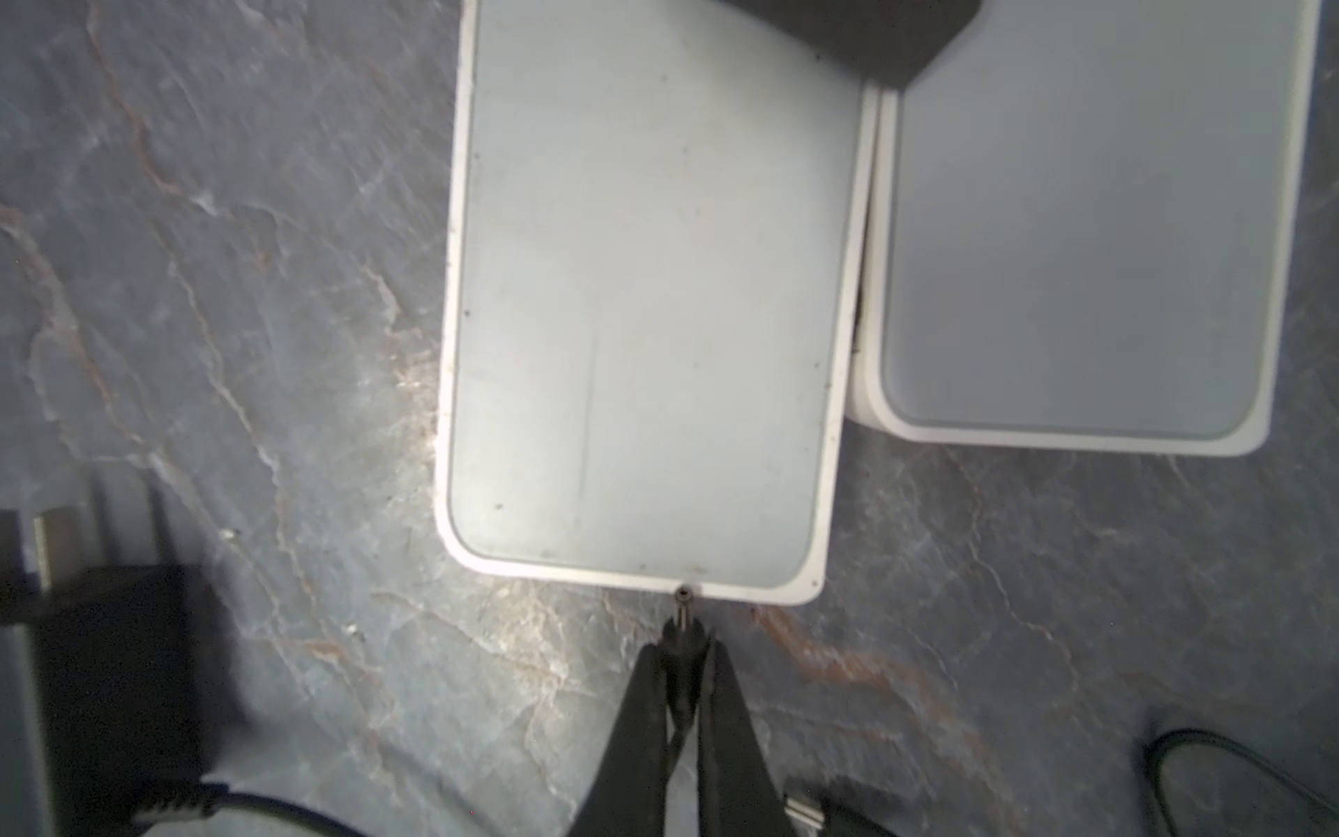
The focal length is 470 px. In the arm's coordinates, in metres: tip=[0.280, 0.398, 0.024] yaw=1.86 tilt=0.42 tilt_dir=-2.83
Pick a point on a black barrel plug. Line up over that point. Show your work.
Black barrel plug: at (683, 616)
Where the gripper would land: (671, 639)
Offset right in the image ≈ 0.003 m
Offset up in the image ≈ 0.010 m
Image right, in the arm's axes = (cos(yaw), sin(yaw)) = (cos(1.86), sin(1.86)) = (-0.285, 0.958)
Image up, in the arm's axes = (-sin(yaw), cos(yaw)) = (-0.958, -0.285)
Move = offset right · image right + offset up · image up = 0.003 · (-0.285, 0.958) + 0.010 · (-0.958, -0.285) = (-0.010, 0.000) m
New position = tip + move = (0.280, 0.398) + (-0.010, 0.000) = (0.270, 0.398) m
Length of the move = √((-0.010)² + 0.000²) = 0.010 m
Already lined up (within 0.02 m)? 0.010 < 0.02, so yes
